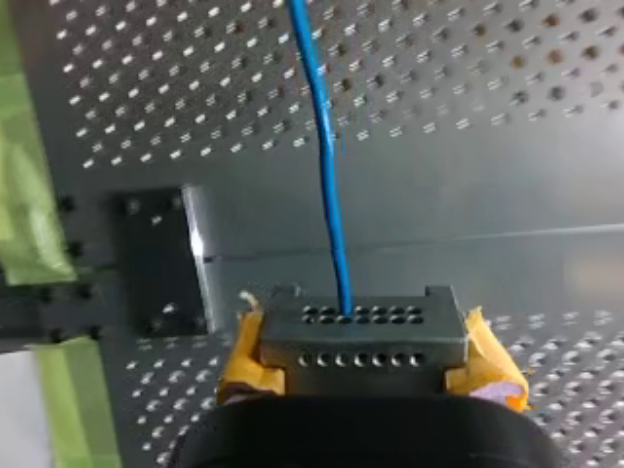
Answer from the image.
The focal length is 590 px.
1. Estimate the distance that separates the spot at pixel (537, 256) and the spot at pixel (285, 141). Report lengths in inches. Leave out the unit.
6.6
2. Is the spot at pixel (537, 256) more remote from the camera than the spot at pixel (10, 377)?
Nope.
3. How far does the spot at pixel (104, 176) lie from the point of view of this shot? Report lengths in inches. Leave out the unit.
15.4
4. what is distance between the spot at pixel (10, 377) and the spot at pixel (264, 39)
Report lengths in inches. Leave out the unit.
11.7
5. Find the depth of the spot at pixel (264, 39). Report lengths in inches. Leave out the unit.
14.0
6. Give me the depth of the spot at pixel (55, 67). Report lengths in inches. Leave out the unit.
15.1
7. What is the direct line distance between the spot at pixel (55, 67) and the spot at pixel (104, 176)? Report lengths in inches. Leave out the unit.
2.8
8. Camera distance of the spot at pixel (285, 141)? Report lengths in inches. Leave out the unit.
14.3
